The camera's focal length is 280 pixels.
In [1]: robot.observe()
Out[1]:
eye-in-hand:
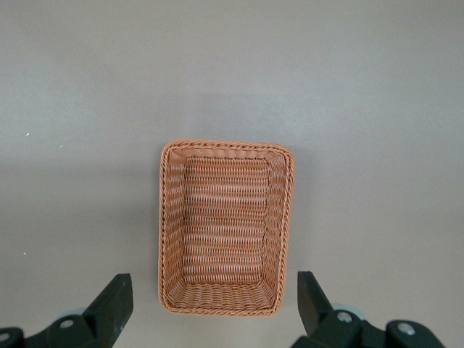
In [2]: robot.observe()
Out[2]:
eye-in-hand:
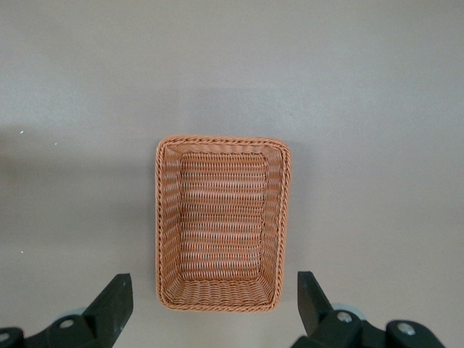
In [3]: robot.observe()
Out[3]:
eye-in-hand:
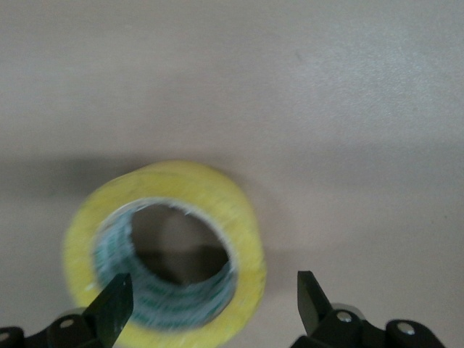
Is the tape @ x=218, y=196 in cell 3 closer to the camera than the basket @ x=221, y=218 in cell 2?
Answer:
yes
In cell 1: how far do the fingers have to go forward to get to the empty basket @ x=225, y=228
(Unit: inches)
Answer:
16.0 inches
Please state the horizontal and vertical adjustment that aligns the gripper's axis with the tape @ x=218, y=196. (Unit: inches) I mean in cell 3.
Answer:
0.1 inches right / 2.1 inches up
